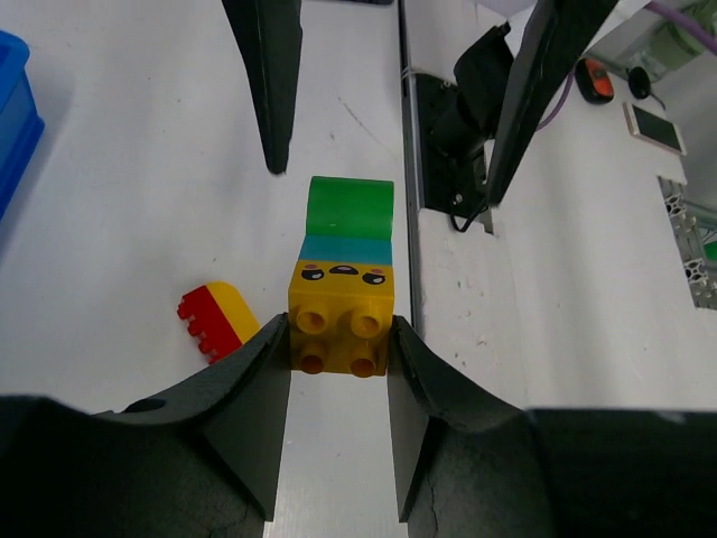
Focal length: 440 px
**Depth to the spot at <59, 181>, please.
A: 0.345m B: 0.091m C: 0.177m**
A: 0.345m

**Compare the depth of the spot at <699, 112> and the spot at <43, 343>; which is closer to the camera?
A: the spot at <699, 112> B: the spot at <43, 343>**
B: the spot at <43, 343>

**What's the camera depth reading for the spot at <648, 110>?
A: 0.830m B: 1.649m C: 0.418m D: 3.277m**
A: 0.830m

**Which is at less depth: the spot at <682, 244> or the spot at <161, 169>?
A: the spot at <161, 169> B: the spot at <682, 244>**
A: the spot at <161, 169>

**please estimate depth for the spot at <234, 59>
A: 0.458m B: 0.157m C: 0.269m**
A: 0.458m

